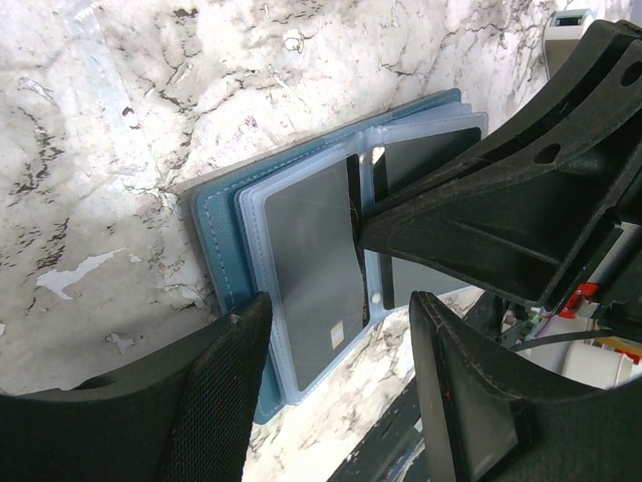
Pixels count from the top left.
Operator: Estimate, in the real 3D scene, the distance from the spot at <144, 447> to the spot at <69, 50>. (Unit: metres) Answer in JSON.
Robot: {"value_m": 0.089}
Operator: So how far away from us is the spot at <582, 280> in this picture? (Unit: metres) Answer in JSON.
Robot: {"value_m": 0.155}
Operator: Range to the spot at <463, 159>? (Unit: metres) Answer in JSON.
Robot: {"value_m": 0.172}
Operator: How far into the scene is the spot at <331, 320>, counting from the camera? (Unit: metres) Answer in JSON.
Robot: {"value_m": 0.184}
